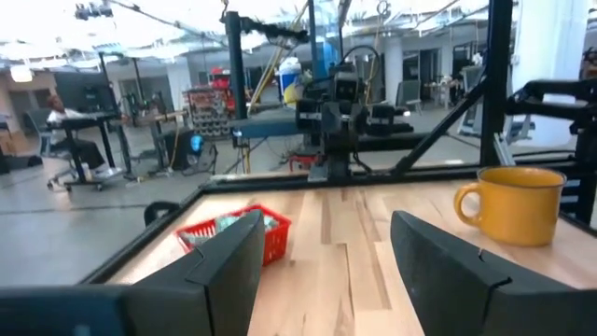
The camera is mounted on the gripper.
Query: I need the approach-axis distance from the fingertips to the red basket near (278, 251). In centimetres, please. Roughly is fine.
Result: approximately 22 centimetres
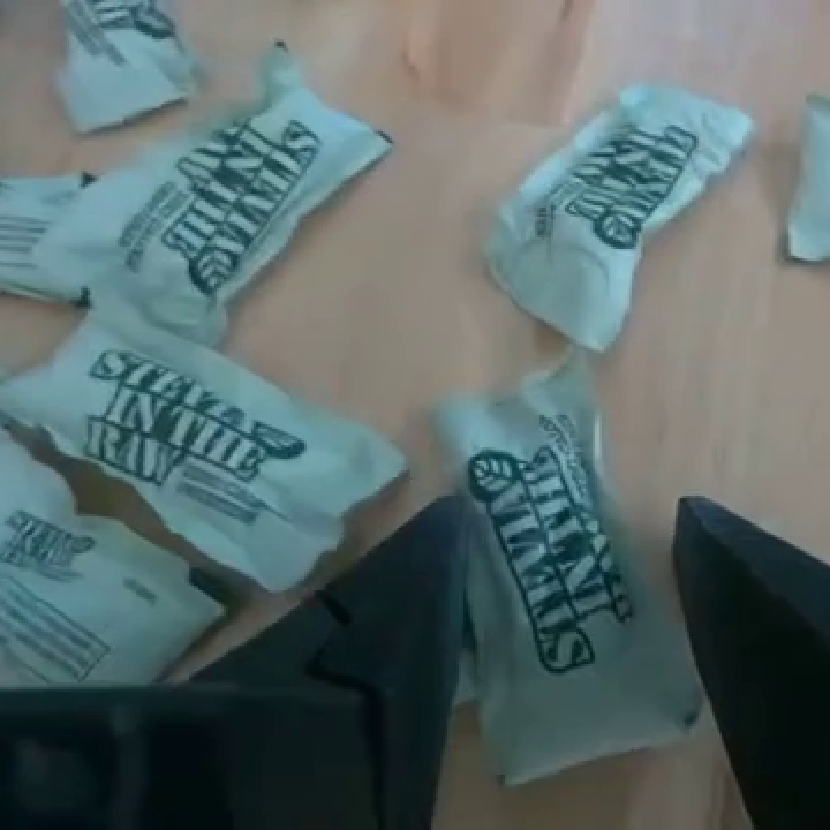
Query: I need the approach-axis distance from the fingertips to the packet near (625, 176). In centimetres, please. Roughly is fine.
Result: approximately 4 centimetres
